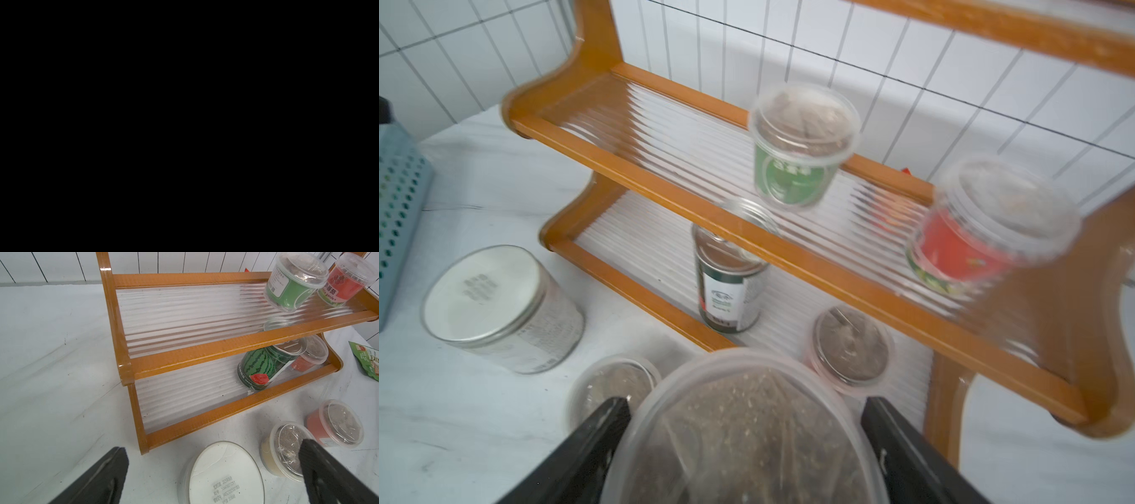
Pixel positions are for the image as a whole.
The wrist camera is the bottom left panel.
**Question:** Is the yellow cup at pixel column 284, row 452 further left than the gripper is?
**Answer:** No.

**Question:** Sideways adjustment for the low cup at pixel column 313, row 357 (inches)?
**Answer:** 8.7 in to the right.

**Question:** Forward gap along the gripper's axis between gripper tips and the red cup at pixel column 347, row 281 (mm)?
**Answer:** 243 mm.

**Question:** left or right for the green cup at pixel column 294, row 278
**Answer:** Right.

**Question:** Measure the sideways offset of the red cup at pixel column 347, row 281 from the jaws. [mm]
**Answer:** 240 mm to the right.

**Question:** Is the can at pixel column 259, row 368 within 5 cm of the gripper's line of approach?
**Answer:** No.

